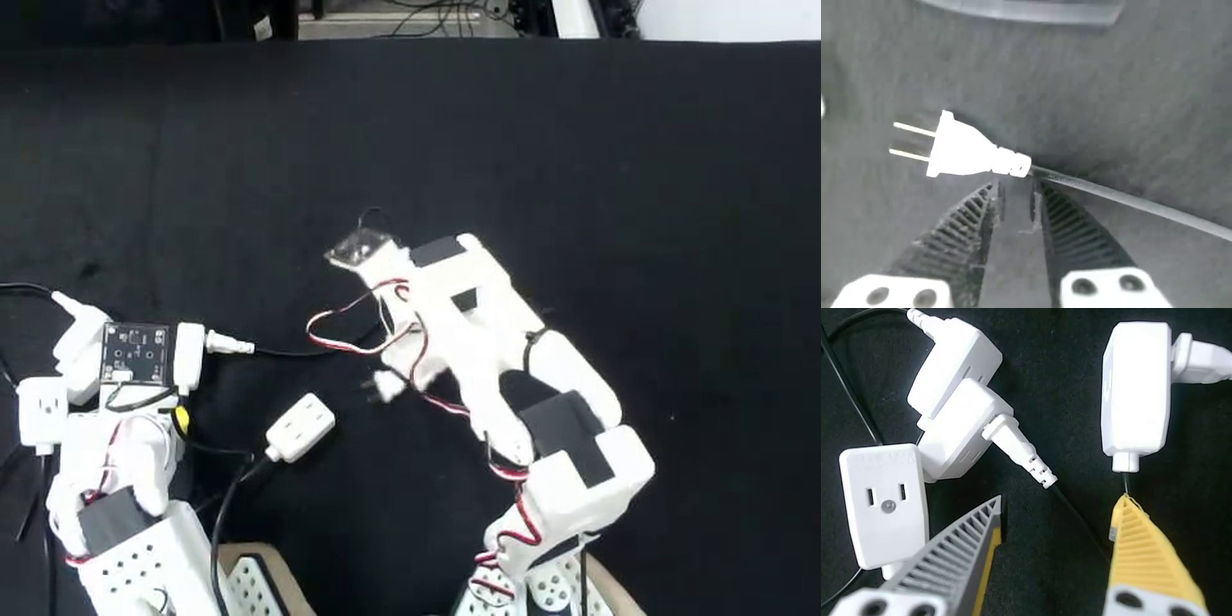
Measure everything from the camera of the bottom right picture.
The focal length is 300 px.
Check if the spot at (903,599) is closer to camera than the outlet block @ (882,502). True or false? true
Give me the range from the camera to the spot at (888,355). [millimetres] 188 millimetres
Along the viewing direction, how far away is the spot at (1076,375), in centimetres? 14.7 centimetres
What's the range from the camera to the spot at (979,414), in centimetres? 13.0 centimetres
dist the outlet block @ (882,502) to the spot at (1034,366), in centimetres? 9.8 centimetres
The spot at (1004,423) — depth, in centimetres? 13.3 centimetres
